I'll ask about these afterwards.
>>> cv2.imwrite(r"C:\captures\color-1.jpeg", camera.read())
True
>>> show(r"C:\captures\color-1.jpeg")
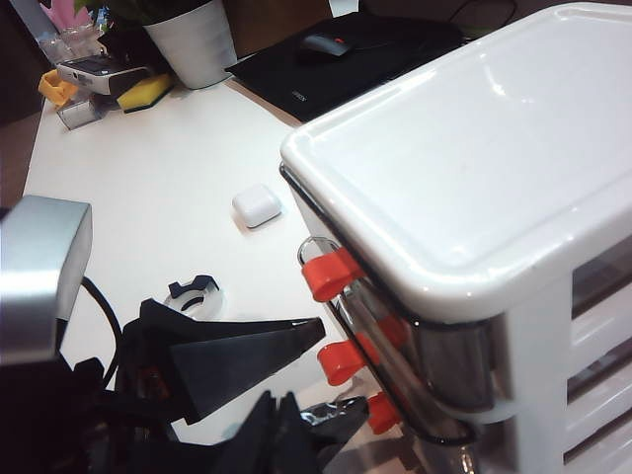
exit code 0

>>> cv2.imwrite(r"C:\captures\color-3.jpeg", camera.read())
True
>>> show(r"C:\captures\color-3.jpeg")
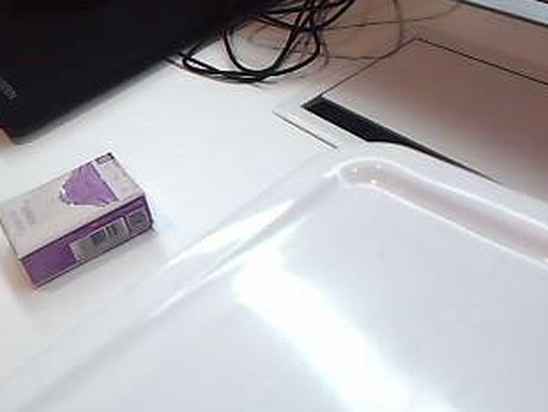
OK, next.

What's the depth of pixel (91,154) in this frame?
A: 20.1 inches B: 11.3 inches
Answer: A: 20.1 inches
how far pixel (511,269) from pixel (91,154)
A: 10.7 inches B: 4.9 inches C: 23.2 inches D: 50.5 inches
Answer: A: 10.7 inches
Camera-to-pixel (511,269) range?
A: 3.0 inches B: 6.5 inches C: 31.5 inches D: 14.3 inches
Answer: D: 14.3 inches
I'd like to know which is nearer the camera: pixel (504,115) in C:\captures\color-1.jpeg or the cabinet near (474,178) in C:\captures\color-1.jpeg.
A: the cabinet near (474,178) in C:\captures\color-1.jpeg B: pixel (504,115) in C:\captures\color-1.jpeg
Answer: A: the cabinet near (474,178) in C:\captures\color-1.jpeg
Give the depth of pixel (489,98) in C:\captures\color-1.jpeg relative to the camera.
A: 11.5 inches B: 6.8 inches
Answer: B: 6.8 inches
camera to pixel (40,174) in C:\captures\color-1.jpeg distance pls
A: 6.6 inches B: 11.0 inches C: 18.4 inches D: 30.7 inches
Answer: D: 30.7 inches
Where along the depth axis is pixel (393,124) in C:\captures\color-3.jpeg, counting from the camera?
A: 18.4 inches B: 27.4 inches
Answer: A: 18.4 inches
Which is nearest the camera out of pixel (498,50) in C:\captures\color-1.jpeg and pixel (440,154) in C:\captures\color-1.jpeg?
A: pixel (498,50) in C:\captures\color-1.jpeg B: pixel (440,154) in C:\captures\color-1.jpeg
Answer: B: pixel (440,154) in C:\captures\color-1.jpeg
